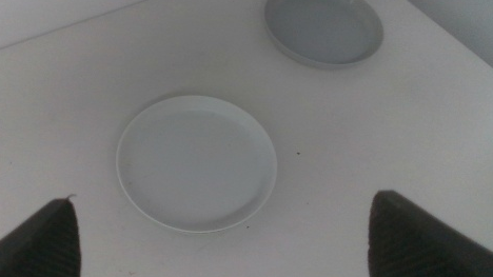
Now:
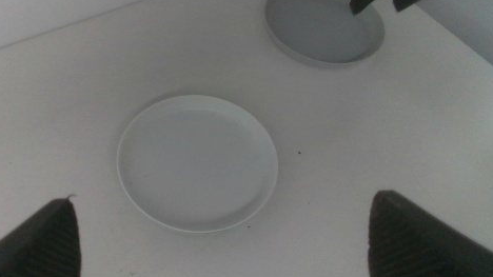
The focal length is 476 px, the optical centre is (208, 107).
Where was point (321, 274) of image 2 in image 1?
[320, 274]
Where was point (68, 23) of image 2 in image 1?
[68, 24]
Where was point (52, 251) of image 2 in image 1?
on the gripper
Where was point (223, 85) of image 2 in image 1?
[223, 86]
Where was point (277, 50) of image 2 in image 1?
[276, 51]
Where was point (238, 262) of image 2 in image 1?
[237, 262]
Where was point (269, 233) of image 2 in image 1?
[268, 233]
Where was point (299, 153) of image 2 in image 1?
[298, 153]
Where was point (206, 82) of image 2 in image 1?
[206, 83]
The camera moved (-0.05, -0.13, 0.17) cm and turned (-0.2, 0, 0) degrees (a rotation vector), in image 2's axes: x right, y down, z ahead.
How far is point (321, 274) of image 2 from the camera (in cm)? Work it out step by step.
Same point in image 1: (320, 274)
Lens distortion: small
Without the rotation = (320, 274) rotated by (0.2, 0, 0) degrees = (320, 272)
Parallax in y = 272 - 274 = -2 px, too small to triangulate
Depth by eye ~ 51.4 cm
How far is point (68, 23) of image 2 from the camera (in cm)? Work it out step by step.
Same point in image 1: (68, 24)
Lens distortion: small
Without the rotation = (68, 24) rotated by (0.2, 0, 0) degrees = (68, 22)
Parallax in y = 22 - 23 = -1 px, too small to triangulate
Depth by eye ~ 71.8 cm
